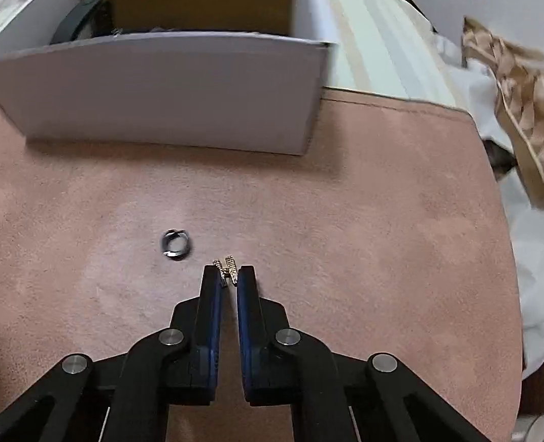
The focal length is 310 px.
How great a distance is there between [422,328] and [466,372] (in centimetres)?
3.8

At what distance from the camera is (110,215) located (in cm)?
13.7

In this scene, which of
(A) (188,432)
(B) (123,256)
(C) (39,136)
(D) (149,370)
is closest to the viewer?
(D) (149,370)

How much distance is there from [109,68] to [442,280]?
0.183 metres

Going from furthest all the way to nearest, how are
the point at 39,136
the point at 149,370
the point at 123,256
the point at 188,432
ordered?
the point at 39,136 → the point at 123,256 → the point at 188,432 → the point at 149,370

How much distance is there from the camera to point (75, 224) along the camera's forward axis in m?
0.133

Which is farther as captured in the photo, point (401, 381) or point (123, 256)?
point (123, 256)

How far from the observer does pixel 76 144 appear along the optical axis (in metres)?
0.152

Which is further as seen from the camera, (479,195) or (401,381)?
(479,195)

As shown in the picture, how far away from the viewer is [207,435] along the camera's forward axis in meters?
0.103

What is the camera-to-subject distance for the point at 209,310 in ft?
0.303

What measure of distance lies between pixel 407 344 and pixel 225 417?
8.4cm

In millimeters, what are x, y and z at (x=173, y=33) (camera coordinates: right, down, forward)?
(-34, -68, 96)

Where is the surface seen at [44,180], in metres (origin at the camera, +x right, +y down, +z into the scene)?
(-0.126, -0.021, 0.140)

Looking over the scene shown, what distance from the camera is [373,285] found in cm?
13.6

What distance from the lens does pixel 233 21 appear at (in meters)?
0.196

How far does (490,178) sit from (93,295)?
0.238m

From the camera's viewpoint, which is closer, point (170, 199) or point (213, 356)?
point (213, 356)

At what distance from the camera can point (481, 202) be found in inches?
6.34

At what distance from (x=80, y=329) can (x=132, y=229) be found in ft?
0.176

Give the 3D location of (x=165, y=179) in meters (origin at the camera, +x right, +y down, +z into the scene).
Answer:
(-0.053, -0.020, 0.148)

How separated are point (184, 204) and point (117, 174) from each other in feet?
0.136

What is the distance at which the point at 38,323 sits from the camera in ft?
0.362
